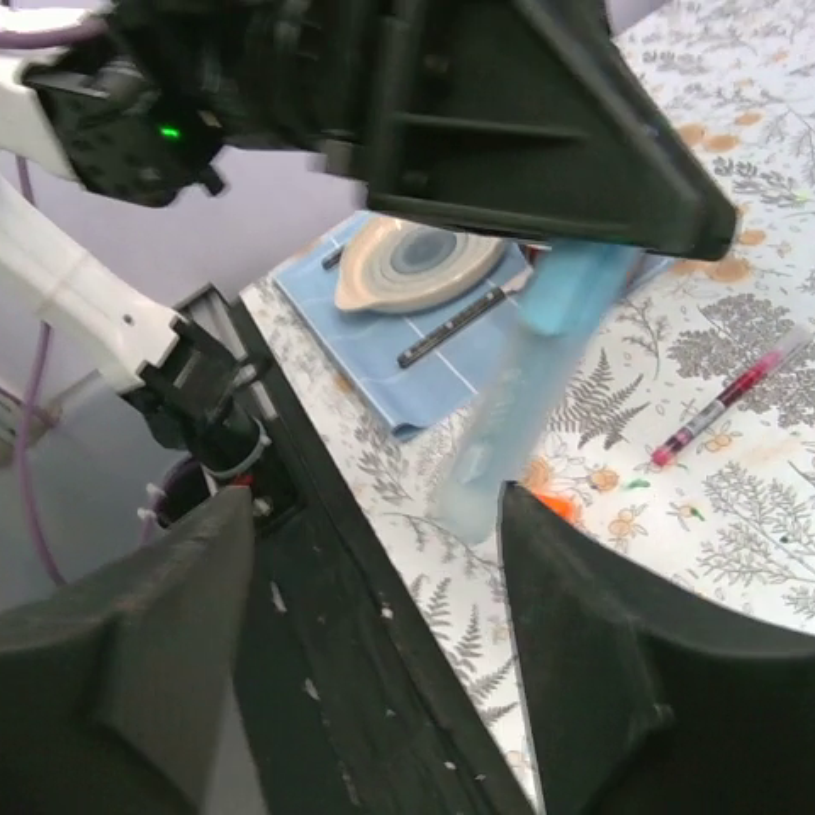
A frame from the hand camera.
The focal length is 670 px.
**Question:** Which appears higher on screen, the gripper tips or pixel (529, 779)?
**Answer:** The gripper tips.

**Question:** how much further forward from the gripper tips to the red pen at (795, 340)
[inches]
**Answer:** ~10.0 in.

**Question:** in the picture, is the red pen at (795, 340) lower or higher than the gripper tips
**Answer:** Higher.

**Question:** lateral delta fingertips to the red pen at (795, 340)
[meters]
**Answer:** Right: 0.285 m.

